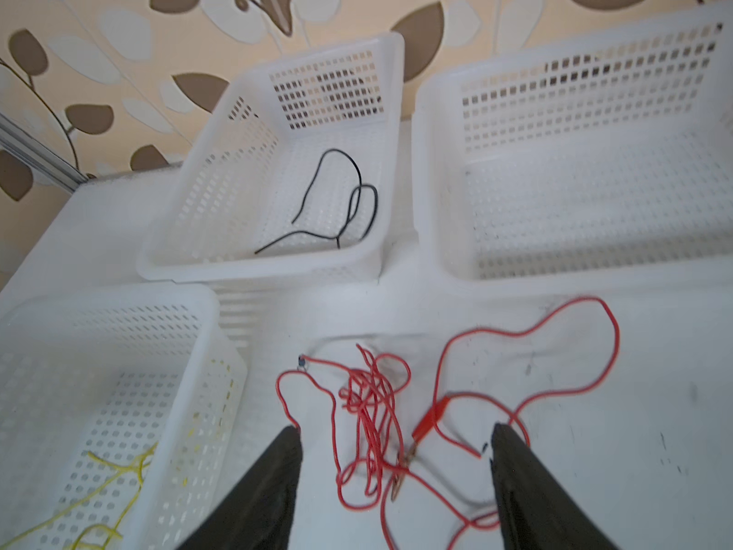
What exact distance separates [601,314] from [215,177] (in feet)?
1.50

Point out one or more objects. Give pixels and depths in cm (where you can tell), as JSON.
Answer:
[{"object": "red cable", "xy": [374, 404]}, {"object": "table", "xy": [707, 381], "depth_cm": 21.4}, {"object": "wide basket", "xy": [612, 276]}]

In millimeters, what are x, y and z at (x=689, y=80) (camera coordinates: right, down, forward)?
(341, -192, 286)

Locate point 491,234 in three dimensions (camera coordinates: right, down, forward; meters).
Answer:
(0.140, -0.042, 0.328)

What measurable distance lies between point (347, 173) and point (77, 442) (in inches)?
16.73

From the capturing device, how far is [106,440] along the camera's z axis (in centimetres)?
36.1

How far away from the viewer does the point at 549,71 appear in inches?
12.04

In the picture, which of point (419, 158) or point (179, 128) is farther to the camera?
point (179, 128)

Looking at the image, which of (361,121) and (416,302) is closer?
(416,302)

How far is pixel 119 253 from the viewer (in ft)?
1.75

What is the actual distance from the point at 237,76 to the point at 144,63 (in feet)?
0.51

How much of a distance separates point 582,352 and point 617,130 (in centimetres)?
25.6

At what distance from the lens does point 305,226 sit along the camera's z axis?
424 mm

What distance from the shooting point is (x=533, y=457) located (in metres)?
0.08

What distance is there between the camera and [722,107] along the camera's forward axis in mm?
284

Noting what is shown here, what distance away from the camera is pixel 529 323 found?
0.28m

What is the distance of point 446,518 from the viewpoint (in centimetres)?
23.3

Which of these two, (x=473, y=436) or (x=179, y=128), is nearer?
(x=473, y=436)
